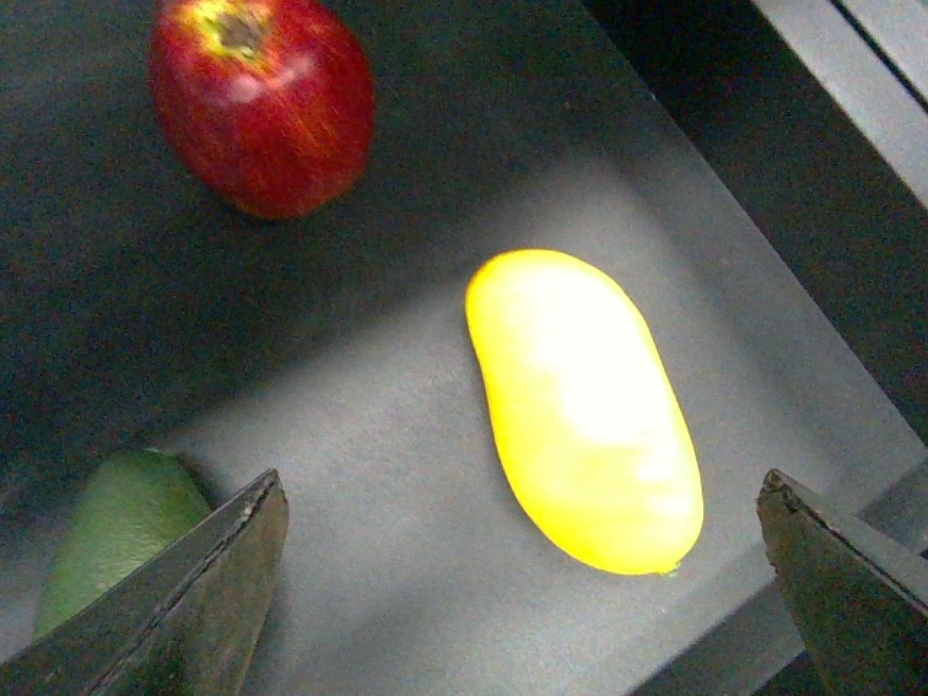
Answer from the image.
The lateral move that lines the hand up with the red apple at (263,83) is 0.07 metres left.
Looking through the wrist camera, the vertical separation between the gripper's forward line and the red apple at (263,83) is 0.05 metres up.
Ignoring sideways offset, the red apple at (263,83) is ahead of the fingertips along the tool axis by 0.11 metres.
